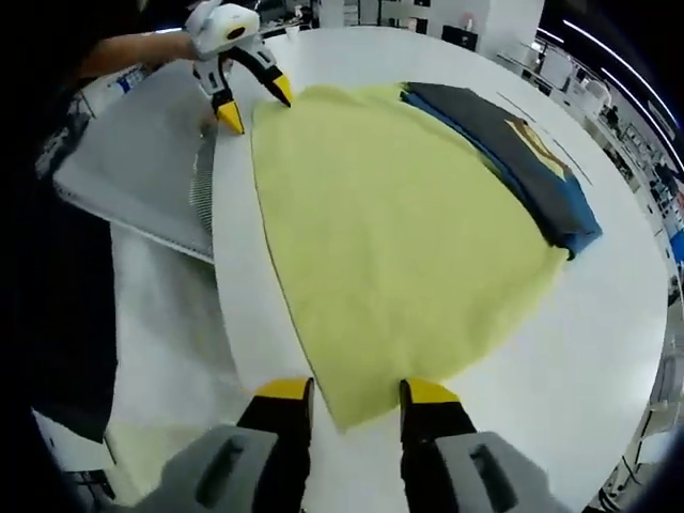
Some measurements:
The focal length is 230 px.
Q1. The point at (x=398, y=379) closer than the point at (x=253, y=204)? Answer yes or no.
A1. Yes

Q2. Checking: how far is the point at (x=398, y=460) from my camera right now?
A2. 9.8 cm

Q3. Which is further off, the point at (x=456, y=362) or the point at (x=395, y=120)?
A3. The point at (x=395, y=120)

